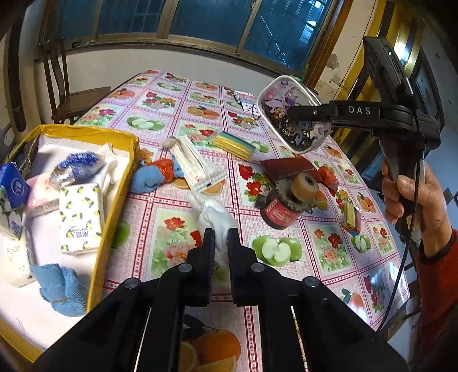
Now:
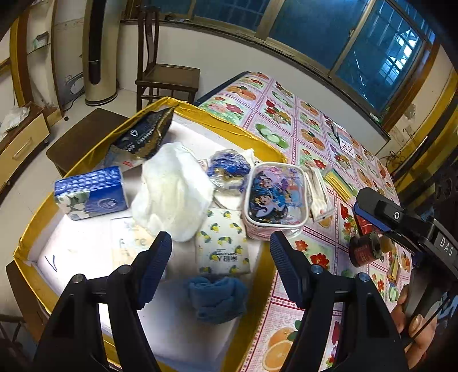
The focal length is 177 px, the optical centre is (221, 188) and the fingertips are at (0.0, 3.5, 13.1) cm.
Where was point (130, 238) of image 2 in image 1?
[12, 246]
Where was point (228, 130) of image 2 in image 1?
[84, 134]
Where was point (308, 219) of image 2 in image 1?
[180, 191]
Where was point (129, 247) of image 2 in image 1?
[11, 253]
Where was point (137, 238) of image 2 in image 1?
[15, 246]
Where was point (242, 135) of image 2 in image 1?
[94, 133]
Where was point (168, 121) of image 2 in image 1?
[35, 147]
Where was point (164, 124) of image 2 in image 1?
[32, 152]
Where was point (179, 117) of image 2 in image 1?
[51, 139]
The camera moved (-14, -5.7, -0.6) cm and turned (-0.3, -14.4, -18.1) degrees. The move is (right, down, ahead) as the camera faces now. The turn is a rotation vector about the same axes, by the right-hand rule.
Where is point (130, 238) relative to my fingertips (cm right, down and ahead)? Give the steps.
Same point in image 1: (12, 246)
Lens distortion: too large to triangulate
Estimated depth ≈ 15.5 cm
Right of the camera ≈ -9.0 cm
Down from the camera ≈ 5.0 cm
From the fingertips = (right, down, depth) − fingertips = (-9.0, 5.0, 15.5) − (0.0, 3.5, 13.1) = (-9.0, 1.5, 2.4) cm
Is that point where the fingertips would close? no
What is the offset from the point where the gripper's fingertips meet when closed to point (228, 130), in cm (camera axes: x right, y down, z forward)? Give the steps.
Same point in image 1: (84, 134)
Lens distortion: too large to triangulate
Estimated depth ≈ 26.9 cm
Right of the camera ≈ 1.2 cm
Down from the camera ≈ -9.1 cm
From the fingertips = (right, down, depth) − fingertips = (1.2, -9.1, 26.9) − (0.0, 3.5, 13.1) = (1.2, -12.6, 13.8) cm
Is that point where the fingertips would close? no
